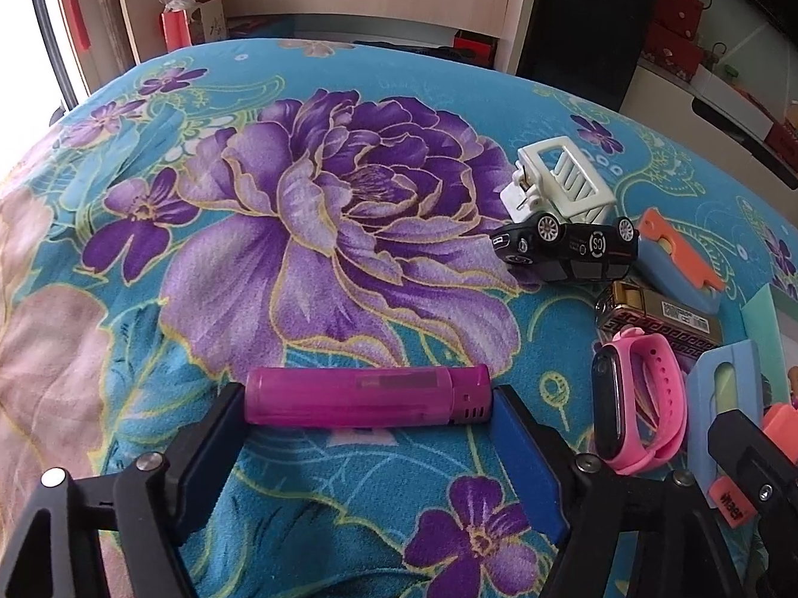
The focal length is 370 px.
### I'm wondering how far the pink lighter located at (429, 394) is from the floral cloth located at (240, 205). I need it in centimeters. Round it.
approx 13 cm

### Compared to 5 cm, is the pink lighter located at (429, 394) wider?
no

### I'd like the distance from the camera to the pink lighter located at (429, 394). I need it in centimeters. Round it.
Roughly 11 cm from the viewpoint.

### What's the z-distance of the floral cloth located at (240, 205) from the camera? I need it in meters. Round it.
Roughly 0.17 m from the viewpoint.

